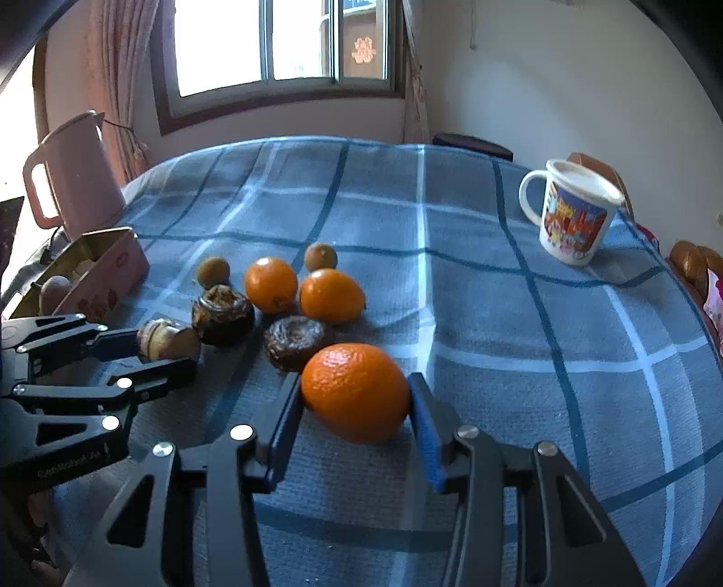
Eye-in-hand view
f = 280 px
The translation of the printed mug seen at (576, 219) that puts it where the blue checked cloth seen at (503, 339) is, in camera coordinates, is 120 millimetres to the left, 109 millimetres down and 30 millimetres back.
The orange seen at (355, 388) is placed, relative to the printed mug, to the left in this shot.
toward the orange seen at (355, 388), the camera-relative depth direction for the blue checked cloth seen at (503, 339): closer
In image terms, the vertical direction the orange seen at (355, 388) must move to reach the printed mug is up.
